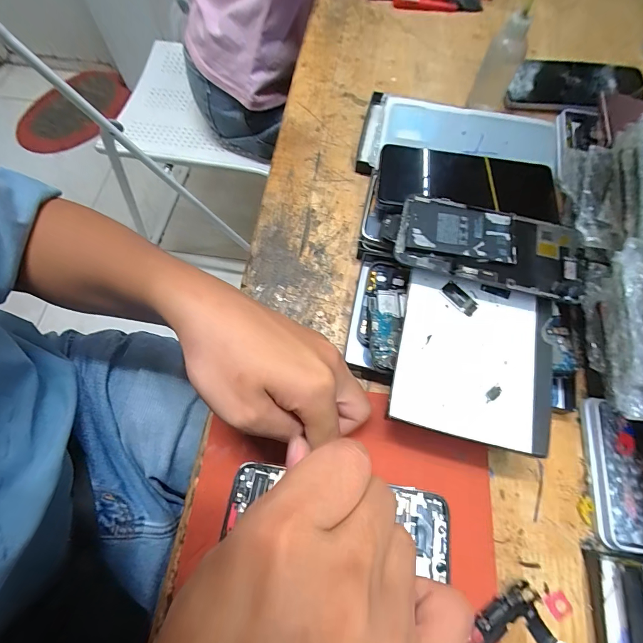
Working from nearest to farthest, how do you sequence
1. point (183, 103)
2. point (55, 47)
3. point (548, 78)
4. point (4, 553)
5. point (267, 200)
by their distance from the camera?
point (4, 553), point (267, 200), point (548, 78), point (183, 103), point (55, 47)

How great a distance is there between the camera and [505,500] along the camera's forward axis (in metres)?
0.25

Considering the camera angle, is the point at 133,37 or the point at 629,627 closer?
the point at 629,627

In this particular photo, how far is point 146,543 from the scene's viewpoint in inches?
14.66

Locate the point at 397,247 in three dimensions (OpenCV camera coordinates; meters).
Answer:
(0.058, -0.056, 0.271)

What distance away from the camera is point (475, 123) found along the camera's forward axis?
335mm

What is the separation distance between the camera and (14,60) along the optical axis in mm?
1202

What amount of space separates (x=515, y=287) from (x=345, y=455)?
0.20 meters

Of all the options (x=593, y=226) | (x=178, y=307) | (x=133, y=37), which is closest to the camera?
(x=178, y=307)

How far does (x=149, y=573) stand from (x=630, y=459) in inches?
17.34

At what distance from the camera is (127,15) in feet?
3.24

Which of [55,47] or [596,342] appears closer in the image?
[596,342]

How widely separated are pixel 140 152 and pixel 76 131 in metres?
0.76

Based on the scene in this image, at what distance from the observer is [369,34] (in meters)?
0.42

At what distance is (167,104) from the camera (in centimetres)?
79.3

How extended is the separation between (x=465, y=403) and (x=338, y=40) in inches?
17.34

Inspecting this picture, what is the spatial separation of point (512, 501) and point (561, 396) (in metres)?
0.09

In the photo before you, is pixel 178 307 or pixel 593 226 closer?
pixel 178 307

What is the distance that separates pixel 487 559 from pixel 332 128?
40.1 cm

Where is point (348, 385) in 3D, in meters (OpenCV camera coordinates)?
(0.018, 0.042, 0.231)

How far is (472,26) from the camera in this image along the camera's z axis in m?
0.40

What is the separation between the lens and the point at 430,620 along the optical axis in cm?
12.5

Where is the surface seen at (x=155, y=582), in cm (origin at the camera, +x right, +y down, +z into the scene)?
(-17.0, 26.8, 36.3)
